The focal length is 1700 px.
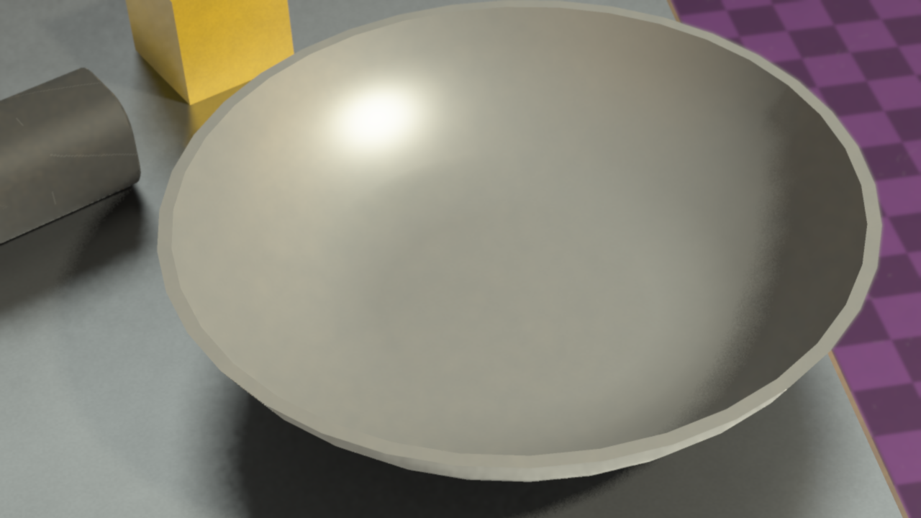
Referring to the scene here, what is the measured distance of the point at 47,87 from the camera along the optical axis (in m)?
0.41

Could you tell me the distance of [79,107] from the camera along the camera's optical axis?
0.41 metres

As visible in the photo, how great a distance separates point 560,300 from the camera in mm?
382

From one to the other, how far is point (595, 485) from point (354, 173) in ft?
0.34

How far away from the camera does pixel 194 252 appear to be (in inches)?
14.30

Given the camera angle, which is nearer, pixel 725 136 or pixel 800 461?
pixel 800 461

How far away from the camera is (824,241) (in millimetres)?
365

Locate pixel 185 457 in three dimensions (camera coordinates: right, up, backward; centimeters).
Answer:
(-5.8, -4.2, -35.6)

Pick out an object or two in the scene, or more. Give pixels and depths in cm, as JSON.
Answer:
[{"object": "bowl", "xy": [519, 237], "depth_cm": 39.9}]

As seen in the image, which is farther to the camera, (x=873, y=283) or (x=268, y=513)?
(x=873, y=283)

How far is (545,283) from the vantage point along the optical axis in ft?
1.27

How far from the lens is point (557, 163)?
41.4 cm

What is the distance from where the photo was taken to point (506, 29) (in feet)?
1.37

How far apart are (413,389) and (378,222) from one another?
55 millimetres

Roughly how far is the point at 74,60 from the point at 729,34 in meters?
1.48

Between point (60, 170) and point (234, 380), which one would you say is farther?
point (60, 170)

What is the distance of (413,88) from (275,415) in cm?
9.6

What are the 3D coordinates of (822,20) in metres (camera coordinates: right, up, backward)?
(0.404, 0.266, -1.893)
